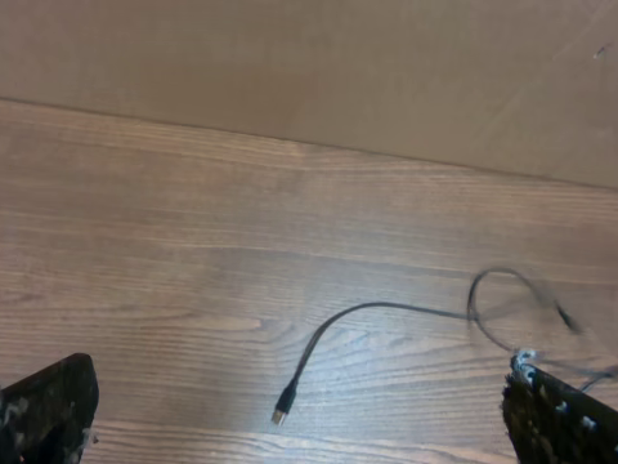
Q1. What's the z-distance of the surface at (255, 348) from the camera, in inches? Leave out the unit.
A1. 19.2

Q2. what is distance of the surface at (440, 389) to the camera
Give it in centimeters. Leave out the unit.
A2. 50.1

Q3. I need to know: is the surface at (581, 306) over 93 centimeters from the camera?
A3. Nope

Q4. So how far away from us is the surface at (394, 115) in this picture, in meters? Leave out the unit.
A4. 0.531

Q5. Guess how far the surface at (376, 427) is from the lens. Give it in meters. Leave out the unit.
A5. 0.476

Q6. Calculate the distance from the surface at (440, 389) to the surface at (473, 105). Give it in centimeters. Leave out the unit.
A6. 34.4

